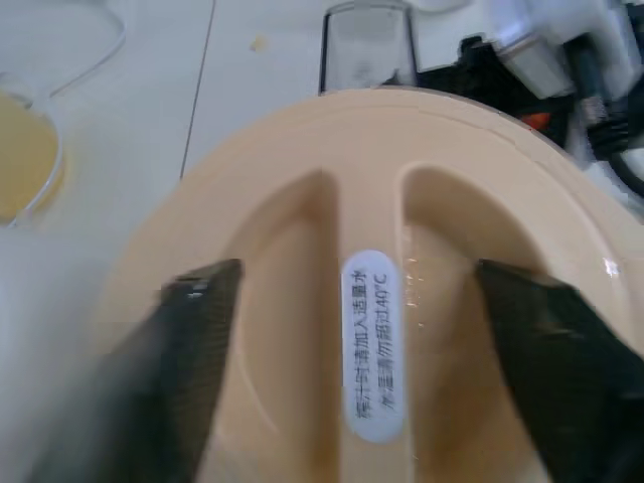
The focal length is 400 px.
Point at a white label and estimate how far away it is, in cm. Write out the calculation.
Position in the image: (372, 331)
Edge pixels: (372, 250), (375, 442)
Span in the image = sqrt((375 - 372)^2 + (442 - 250)^2) = 192 px
Actual span ≈ 4.0 cm
Distance = focal length * actual span / span in the image = 400 * 4.0 / 192 = 8.3 cm
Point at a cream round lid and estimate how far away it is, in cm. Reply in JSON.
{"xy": [389, 186], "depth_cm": 10.0}
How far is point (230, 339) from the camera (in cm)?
10.1
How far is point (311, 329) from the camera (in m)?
0.10
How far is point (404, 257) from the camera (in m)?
0.10
